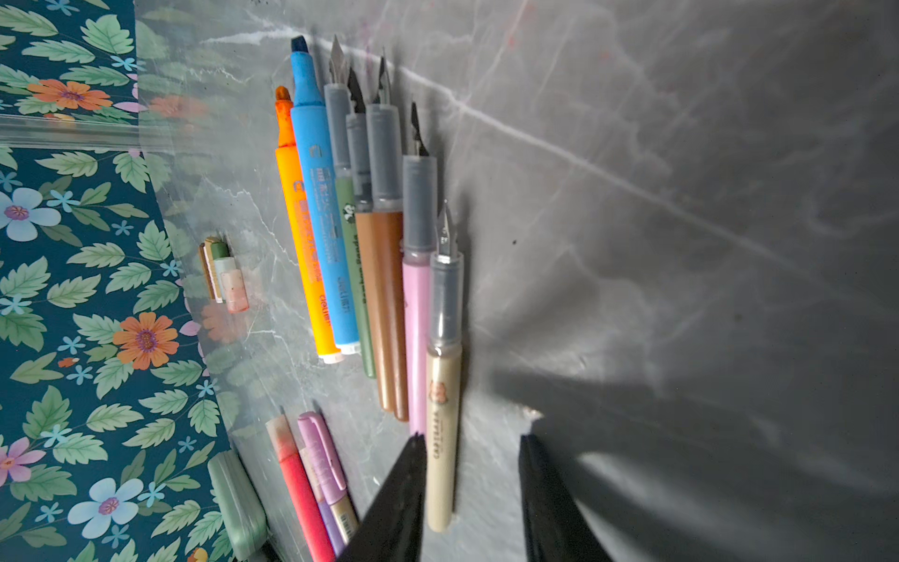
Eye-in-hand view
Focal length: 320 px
- Does the beige pen located at column 447, row 262 sit sideways between the red pen located at column 279, row 428 and the image's right edge?
A: yes
B: no
- A
- With the camera looking straight north, which compass direction, west or east, leads from the beige pen located at column 447, row 262 toward the red pen located at column 279, row 428?
A: west
B: east
- A
- Sweeping your eyes across from the left edge, would the purple pen located at column 313, row 430 be seen after or before the midpoint?
A: after
B: before
- B
- Suppose someone insists the red pen located at column 279, row 428 is not closer to the camera than the beige pen located at column 447, row 262. Are they wrong or right?
A: right
B: wrong
- A
- Suppose the photo is turned upside down. Does the purple pen located at column 313, row 430 end up nearer the top than the beige pen located at column 447, row 262?
A: yes
B: no
- A
